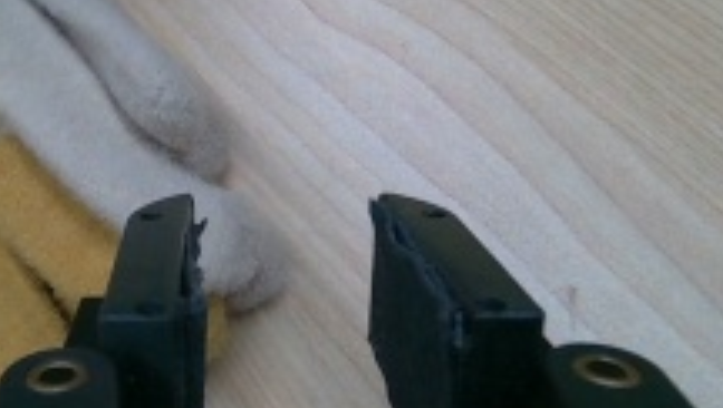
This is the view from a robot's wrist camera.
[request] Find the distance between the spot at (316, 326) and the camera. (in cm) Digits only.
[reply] 16.5
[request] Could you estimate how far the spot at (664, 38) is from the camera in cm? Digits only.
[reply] 20.3
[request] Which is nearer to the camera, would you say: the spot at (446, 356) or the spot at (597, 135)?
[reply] spot at (446, 356)
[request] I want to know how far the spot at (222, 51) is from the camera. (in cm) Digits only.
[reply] 19.5
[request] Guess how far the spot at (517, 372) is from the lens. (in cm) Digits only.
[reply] 7.6
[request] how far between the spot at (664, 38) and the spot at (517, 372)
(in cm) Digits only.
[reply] 15.3
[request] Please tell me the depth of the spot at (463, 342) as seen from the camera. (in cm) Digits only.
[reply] 7.5
